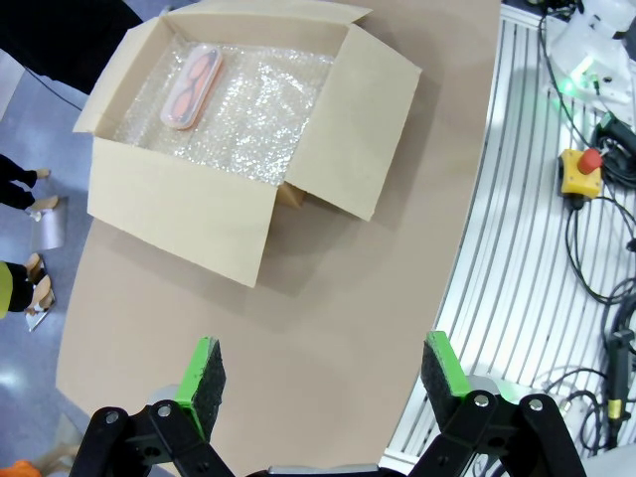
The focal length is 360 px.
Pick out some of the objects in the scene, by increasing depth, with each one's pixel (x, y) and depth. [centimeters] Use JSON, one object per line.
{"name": "cardboard box", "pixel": [219, 222], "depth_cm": 43.9}
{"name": "bubble wrap", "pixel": [260, 101], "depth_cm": 53.5}

